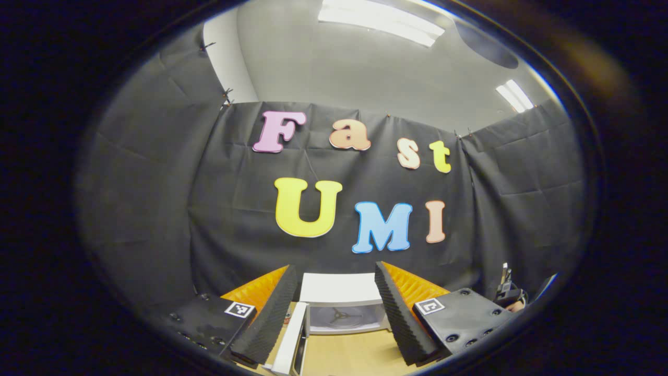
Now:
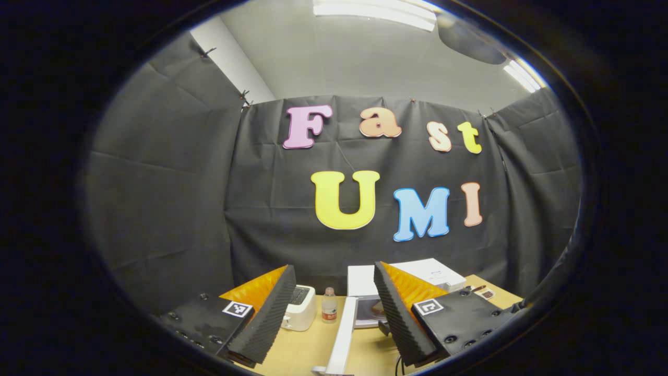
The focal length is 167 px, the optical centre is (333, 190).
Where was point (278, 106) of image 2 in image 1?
[256, 108]
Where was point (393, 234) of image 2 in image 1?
[351, 246]
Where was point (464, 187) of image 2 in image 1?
[428, 204]
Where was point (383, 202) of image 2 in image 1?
[344, 213]
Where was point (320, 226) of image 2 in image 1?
[278, 231]
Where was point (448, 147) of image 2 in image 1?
[416, 165]
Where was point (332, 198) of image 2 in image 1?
[292, 204]
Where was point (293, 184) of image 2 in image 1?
[256, 187]
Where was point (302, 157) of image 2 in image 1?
[269, 162]
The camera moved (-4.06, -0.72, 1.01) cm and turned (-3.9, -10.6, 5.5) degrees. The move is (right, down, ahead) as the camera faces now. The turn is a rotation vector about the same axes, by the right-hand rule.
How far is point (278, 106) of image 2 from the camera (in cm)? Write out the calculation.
Match in image 1: (256, 108)
Lens distortion: too large to triangulate
Depth by eye: about 103.4 cm
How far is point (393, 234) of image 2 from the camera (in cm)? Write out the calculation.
Match in image 1: (351, 246)
Lens distortion: too large to triangulate
Depth by eye: about 80.2 cm
